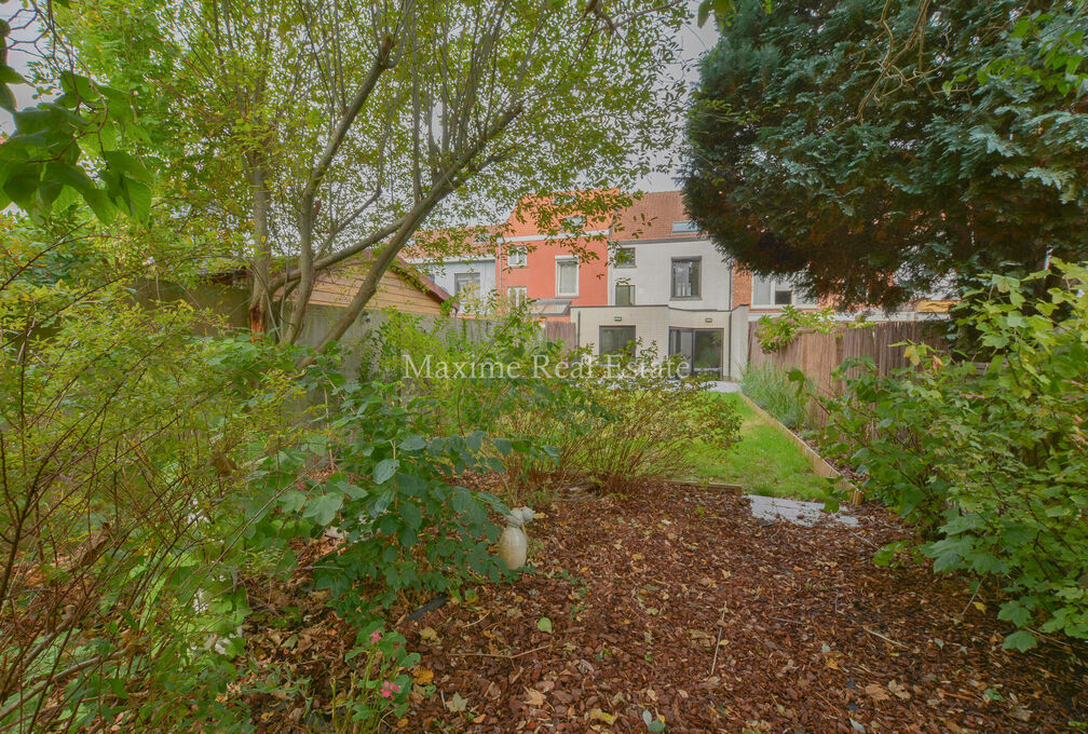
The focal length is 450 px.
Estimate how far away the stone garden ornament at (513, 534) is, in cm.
216.4
